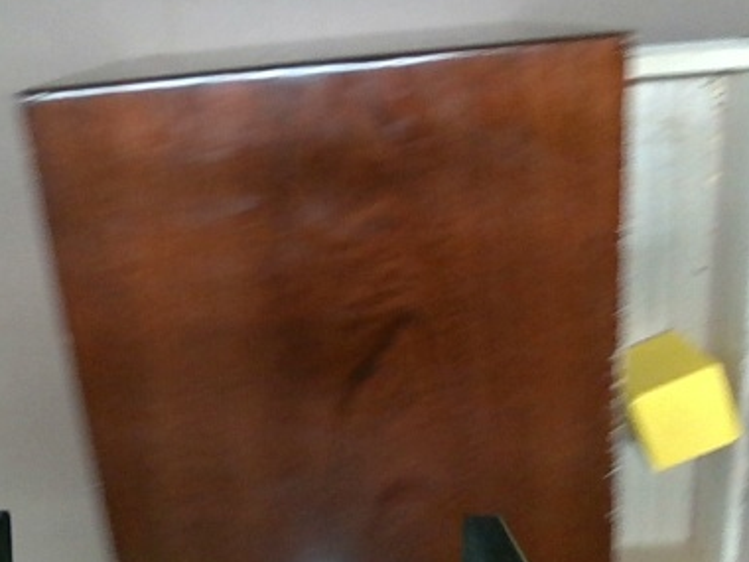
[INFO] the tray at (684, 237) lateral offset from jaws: 25 centimetres to the right.
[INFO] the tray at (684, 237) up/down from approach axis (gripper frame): 4 centimetres up.
